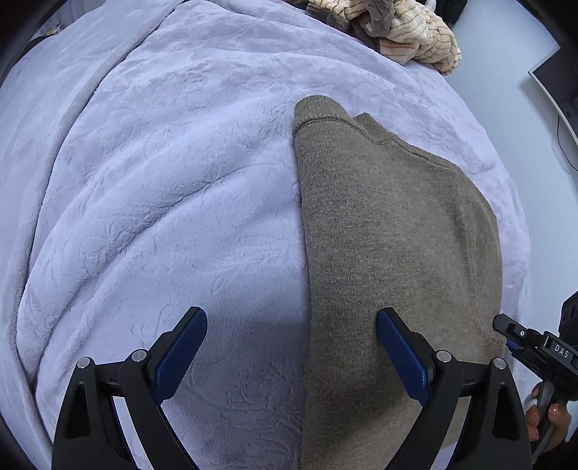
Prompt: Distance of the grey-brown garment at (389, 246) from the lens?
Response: 0.115 m

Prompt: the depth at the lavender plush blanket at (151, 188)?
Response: 0.120 m

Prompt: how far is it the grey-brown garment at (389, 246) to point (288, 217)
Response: 0.067 m

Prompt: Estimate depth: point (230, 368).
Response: 0.117 m

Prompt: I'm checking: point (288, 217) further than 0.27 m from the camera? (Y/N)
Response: N

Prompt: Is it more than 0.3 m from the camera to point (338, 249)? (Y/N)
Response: N

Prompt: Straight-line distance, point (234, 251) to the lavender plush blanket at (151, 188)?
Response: 0.070 m

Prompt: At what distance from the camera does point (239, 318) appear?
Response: 0.125 m

